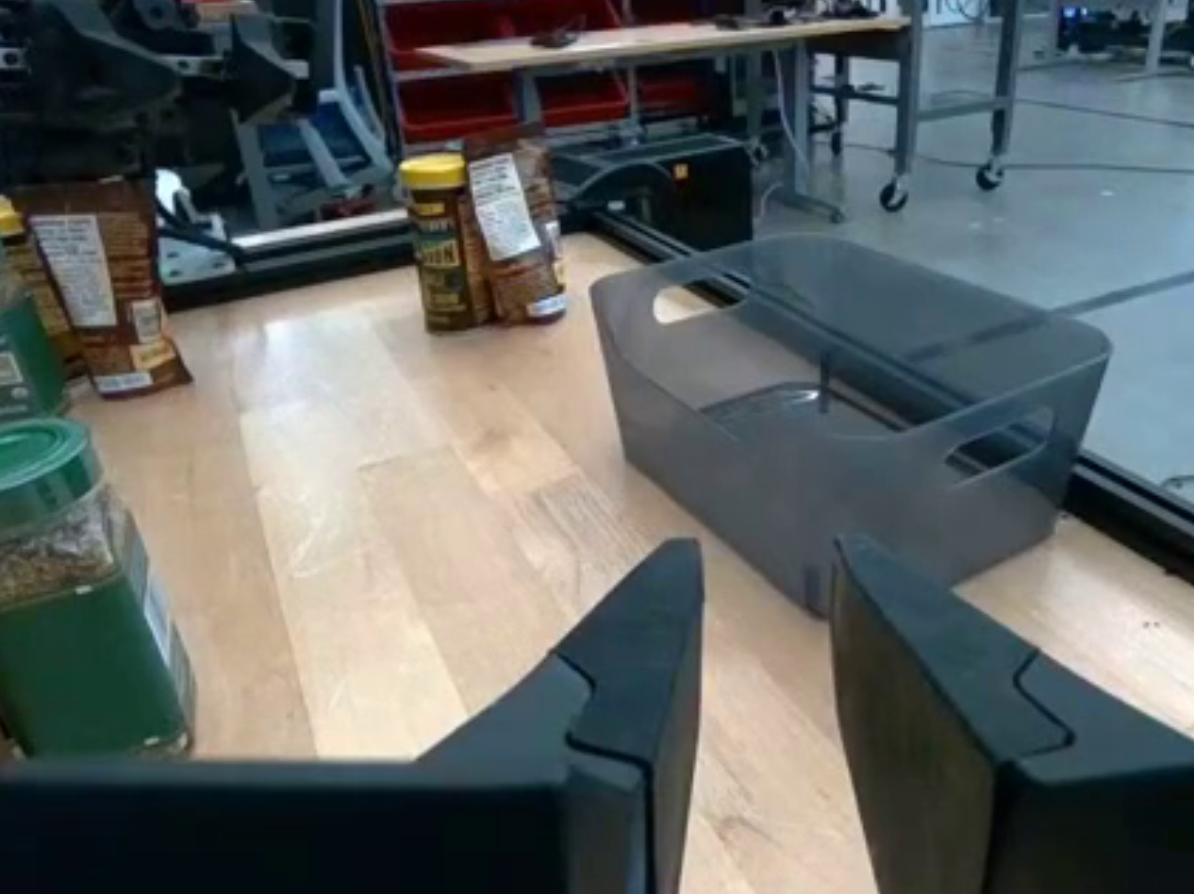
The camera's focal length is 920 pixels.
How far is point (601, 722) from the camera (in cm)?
6.3
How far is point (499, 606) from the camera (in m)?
0.350
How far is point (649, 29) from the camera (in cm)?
359.6
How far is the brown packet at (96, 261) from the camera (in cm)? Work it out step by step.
True size ≈ 12.1 cm
Endpoints: (80, 184), (124, 397)
Apparent size = sqrt((124 - 80)^2 + (397 - 184)^2) = 217 px
Distance = focal length * true size / apparent size = 920 * 12.1 / 217 = 51.3 cm
